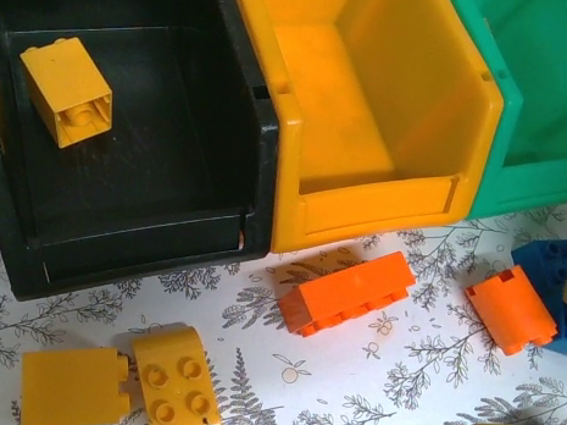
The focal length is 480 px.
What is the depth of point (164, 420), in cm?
20.9
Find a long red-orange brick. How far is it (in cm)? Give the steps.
Location: (345, 291)
Edge pixels: (284, 317), (411, 270)
Size in the image = √((411 - 284)² + (317 - 270)²) = 135 px
Physical size ≈ 7.0 cm
Distance = focal length · physical size / size in the image = 480 · 7.0 / 135 = 24.9 cm
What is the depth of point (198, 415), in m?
0.212
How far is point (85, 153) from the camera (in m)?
0.261
